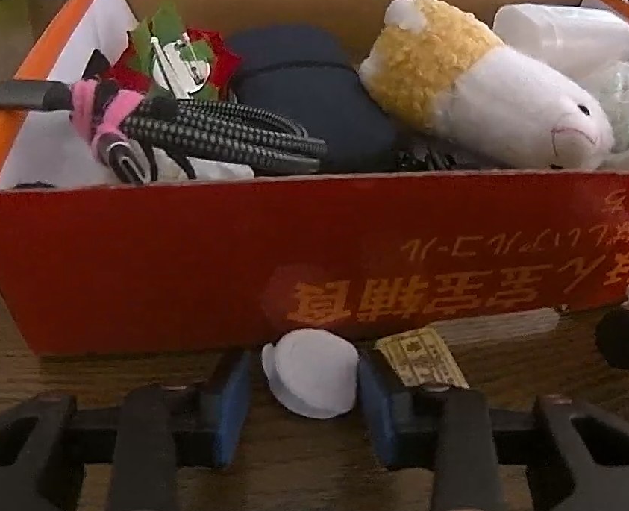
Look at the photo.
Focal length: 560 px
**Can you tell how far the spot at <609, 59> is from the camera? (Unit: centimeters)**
I'd say 26.9 cm.

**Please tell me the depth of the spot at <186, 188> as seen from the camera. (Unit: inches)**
5.0 in.

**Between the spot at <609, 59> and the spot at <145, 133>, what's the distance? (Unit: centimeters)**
Estimated: 25.8 cm.

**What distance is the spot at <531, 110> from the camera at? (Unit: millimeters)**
Around 214 mm.

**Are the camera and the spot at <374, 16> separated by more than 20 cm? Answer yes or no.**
yes

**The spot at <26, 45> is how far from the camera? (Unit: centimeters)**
37.2 cm.

